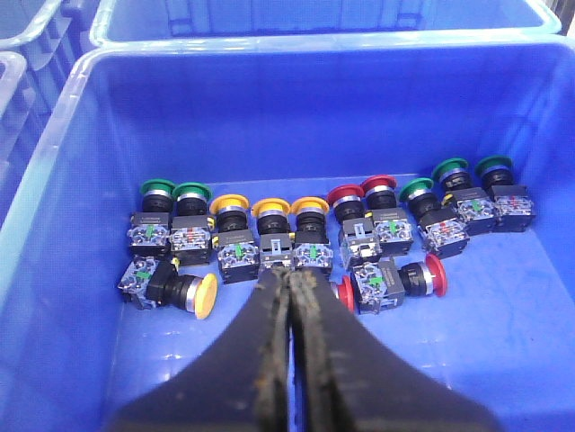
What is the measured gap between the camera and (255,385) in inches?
2.47

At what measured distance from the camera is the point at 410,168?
486 millimetres

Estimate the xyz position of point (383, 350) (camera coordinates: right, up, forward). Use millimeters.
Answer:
(16, -26, 74)

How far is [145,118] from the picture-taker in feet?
1.32

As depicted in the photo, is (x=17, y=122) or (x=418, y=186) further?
(x=418, y=186)

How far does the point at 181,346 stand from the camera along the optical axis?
0.36 metres

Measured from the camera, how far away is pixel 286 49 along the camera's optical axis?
370mm

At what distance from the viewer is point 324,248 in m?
0.40

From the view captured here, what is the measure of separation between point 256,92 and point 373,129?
0.408 ft

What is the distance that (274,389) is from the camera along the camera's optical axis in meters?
0.07

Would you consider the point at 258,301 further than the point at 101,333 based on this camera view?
No

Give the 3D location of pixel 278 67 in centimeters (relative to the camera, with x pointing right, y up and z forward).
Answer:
(-0.9, 10.9, 37.8)

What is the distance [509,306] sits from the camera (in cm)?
39.3

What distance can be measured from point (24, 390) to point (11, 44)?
10.99 inches

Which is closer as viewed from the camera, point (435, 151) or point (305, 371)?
point (305, 371)

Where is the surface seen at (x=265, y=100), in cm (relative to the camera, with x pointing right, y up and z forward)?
(-2.1, 8.7, 40.2)

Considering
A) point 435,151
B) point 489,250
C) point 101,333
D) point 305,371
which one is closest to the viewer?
point 305,371

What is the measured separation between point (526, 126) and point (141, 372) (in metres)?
0.42

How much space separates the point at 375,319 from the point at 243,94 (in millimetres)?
229

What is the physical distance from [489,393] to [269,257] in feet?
0.67

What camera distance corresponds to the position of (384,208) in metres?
0.43

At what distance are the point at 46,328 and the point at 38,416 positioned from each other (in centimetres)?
4.6

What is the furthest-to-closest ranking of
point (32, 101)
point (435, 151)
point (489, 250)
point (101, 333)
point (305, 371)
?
1. point (435, 151)
2. point (489, 250)
3. point (32, 101)
4. point (101, 333)
5. point (305, 371)
